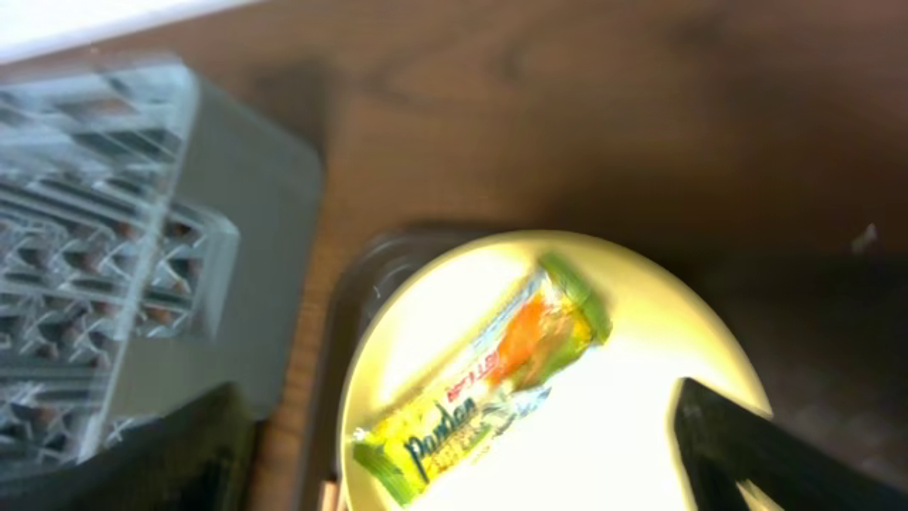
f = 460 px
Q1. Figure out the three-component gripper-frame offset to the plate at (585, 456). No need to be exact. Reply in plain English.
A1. Looks like 62 mm to the right, 102 mm down and 82 mm forward.

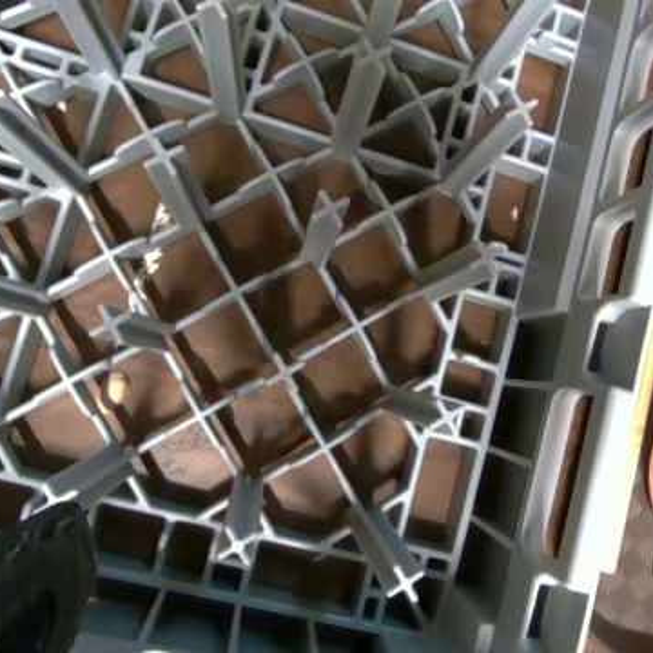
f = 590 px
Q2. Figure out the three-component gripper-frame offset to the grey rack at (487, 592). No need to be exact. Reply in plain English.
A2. Looks like 50 mm to the right, 134 mm down and 100 mm forward.

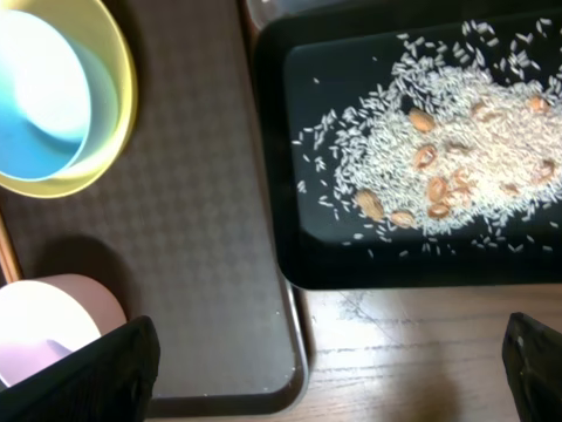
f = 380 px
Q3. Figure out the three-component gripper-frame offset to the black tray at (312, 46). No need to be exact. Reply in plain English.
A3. Looks like 10 mm to the left, 64 mm up and 232 mm forward.

